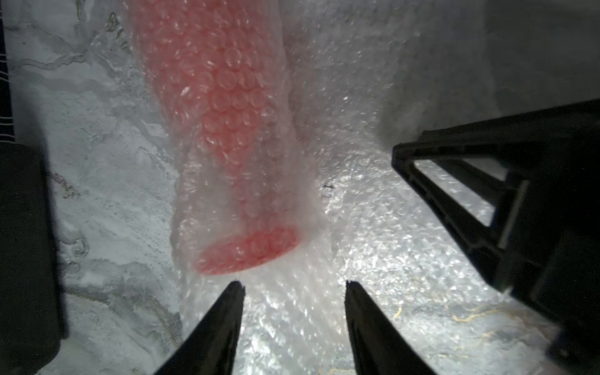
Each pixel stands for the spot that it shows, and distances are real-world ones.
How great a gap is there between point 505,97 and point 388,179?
8.9 cm

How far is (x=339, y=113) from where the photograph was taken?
0.165 m

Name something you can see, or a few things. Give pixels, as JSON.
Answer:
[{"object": "red goblet", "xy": [227, 97]}]

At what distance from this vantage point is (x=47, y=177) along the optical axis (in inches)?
9.62

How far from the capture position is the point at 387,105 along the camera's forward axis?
157mm

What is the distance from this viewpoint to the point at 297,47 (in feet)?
0.553

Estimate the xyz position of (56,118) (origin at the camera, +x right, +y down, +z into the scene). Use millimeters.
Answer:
(-269, -63, 235)

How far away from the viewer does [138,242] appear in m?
0.220

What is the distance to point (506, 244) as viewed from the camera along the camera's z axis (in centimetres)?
7.9

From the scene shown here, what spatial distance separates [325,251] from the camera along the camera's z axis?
0.571 feet

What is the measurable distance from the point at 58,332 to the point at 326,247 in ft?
1.094

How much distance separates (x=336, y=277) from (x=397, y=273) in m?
0.048

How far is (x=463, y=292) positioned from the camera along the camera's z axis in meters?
0.154

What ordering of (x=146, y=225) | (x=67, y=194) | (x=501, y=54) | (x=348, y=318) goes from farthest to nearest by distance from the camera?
1. (x=67, y=194)
2. (x=146, y=225)
3. (x=501, y=54)
4. (x=348, y=318)

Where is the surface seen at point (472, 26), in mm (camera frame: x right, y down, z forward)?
(120, -96, 142)

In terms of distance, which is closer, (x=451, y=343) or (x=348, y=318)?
(x=348, y=318)

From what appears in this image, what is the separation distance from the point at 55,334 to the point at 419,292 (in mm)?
390

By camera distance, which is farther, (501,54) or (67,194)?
(67,194)
